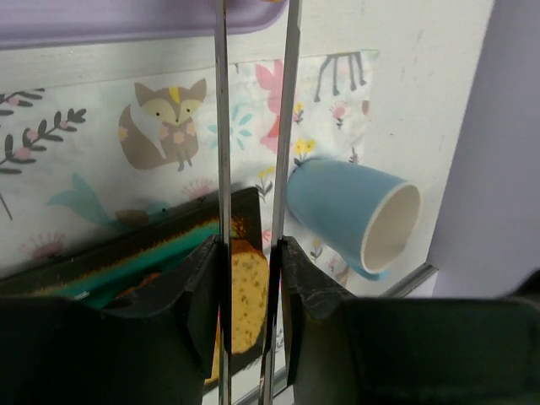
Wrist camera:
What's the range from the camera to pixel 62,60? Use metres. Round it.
about 0.18 m
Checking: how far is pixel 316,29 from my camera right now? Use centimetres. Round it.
about 27 cm
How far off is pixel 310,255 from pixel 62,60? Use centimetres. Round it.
about 31 cm
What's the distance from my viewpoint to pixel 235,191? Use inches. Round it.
about 10 in
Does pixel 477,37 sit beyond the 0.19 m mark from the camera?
yes
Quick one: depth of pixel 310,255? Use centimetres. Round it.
about 40 cm
